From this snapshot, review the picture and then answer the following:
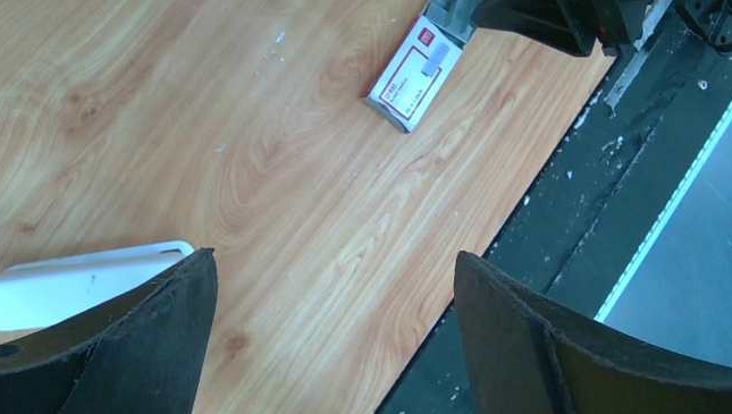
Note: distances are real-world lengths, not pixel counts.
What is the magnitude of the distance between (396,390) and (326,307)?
0.281ft

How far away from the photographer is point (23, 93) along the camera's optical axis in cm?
25.8

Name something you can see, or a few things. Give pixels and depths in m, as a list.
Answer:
- white oblong bar (76,279): 0.237 m

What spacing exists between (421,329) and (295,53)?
213 millimetres

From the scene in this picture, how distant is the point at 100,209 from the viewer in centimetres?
27.9

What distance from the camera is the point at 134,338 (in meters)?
0.085

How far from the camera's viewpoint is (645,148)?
0.416 meters

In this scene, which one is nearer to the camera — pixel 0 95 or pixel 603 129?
pixel 0 95

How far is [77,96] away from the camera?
0.268 m

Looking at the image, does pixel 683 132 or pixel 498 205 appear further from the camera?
pixel 683 132

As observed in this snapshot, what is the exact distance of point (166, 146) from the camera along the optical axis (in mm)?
288

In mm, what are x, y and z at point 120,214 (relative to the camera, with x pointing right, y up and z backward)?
(-146, -5, -283)

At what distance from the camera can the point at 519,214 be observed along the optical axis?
15.02 inches

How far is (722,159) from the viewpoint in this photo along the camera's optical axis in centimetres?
44.7

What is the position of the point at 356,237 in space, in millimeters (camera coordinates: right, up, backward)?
(-7, -21, -338)

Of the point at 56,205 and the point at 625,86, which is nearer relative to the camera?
the point at 56,205

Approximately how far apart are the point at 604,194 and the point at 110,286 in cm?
36.5

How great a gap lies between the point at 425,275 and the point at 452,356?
2.69 inches
